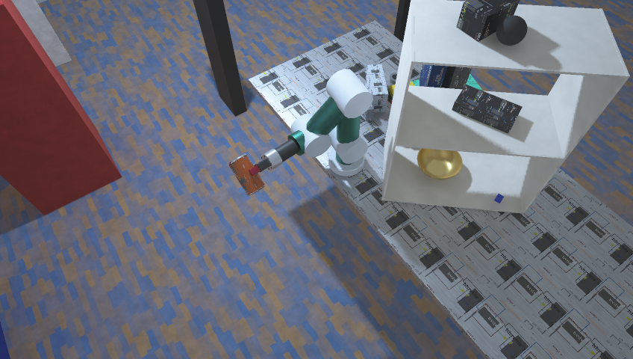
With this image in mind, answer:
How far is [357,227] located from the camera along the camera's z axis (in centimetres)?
235.8

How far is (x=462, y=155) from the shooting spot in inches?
63.60

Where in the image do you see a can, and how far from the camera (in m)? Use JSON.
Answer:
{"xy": [245, 175], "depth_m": 1.342}

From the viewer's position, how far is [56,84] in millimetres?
1946

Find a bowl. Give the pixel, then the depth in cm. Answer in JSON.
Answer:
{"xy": [440, 163], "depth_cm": 159.1}

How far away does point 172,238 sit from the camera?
2.336 m

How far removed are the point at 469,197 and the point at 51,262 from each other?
2108mm

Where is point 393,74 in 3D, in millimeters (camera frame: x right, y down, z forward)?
(328, -449, 1848)

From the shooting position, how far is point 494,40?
41.00 inches

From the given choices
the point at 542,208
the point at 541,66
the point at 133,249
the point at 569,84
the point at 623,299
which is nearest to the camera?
the point at 541,66

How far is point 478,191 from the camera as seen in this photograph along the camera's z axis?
60.08 inches

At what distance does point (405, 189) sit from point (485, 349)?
566 mm

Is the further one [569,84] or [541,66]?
[569,84]

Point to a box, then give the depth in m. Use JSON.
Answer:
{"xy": [377, 87], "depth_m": 1.690}

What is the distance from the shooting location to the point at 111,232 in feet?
7.757

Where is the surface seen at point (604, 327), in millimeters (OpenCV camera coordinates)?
(844, 435, 1265)

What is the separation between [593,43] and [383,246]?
4.815 ft

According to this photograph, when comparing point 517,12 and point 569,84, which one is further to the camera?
point 569,84

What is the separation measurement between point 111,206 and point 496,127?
209.3cm

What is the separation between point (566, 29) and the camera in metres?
1.059
